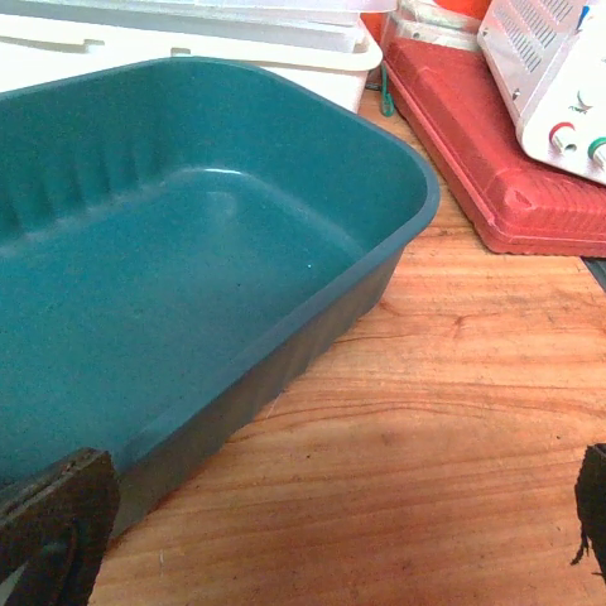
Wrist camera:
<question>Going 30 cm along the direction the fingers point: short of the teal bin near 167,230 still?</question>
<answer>Nope</answer>
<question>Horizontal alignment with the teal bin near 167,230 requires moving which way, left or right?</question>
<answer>Left</answer>
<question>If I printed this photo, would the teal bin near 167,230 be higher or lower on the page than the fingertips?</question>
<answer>Higher</answer>
